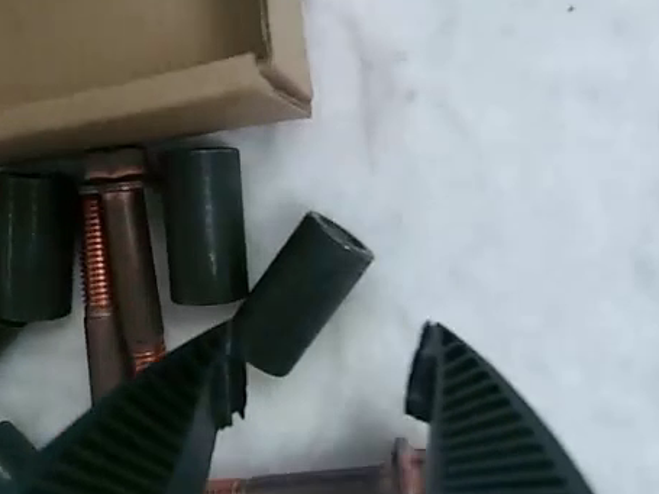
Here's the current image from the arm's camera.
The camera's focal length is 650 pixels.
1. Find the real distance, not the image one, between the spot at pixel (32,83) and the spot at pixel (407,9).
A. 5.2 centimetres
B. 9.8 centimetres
B
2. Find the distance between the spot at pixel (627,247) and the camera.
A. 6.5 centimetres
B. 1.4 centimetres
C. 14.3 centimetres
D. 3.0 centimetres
C
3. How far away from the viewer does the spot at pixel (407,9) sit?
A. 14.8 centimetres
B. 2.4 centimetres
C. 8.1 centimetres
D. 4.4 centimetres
A
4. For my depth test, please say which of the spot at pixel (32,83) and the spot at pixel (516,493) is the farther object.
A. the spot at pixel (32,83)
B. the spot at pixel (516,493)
A
